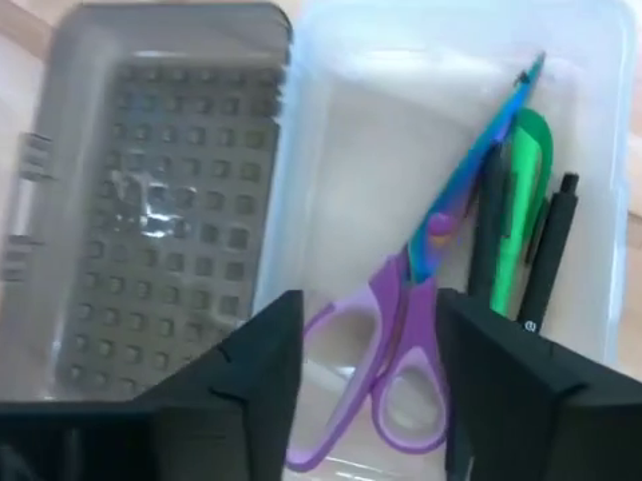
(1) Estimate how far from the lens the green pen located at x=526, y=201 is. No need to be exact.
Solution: 18 centimetres
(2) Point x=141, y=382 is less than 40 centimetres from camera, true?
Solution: Yes
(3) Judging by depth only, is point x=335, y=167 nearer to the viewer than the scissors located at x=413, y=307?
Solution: No
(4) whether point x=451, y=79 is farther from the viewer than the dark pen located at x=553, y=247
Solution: Yes
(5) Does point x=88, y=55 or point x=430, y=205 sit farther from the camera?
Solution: Point x=88, y=55
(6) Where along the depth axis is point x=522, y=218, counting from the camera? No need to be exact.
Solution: 18 centimetres
